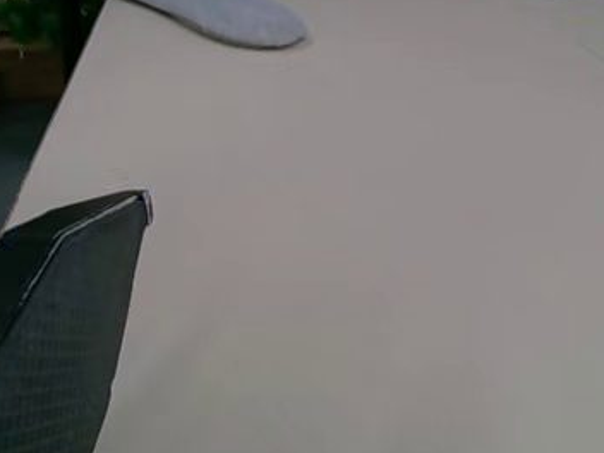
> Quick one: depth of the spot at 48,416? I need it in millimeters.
Somewhere near 71 millimeters.
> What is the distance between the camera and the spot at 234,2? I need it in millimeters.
Its depth is about 488 millimeters.
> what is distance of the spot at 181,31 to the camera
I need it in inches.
It's roughly 19.4 inches from the lens.
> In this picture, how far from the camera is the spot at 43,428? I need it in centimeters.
Roughly 7.0 centimeters.
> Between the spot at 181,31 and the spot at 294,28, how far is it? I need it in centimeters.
About 8.3 centimeters apart.
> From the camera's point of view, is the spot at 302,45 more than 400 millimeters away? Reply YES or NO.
YES.
